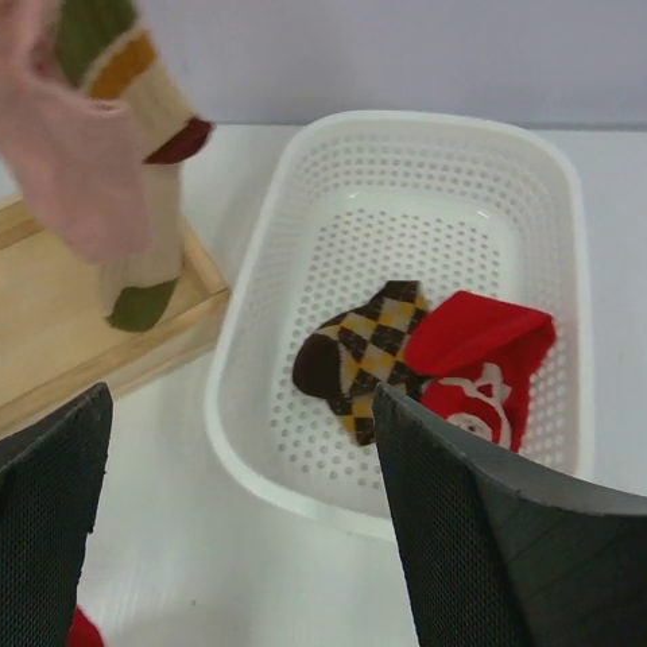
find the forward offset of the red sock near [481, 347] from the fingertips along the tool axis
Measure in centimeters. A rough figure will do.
Roughly 15 centimeters.
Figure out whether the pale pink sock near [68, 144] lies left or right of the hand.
left
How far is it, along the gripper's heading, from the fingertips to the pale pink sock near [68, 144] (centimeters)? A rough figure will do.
I'd say 11 centimeters.
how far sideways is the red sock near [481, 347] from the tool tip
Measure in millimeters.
For the red sock near [481, 347]: 169 millimeters to the right.
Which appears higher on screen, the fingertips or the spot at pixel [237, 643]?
The fingertips are higher in the frame.
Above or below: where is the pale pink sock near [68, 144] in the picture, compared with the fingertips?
The pale pink sock near [68, 144] appears above the fingertips in the picture.
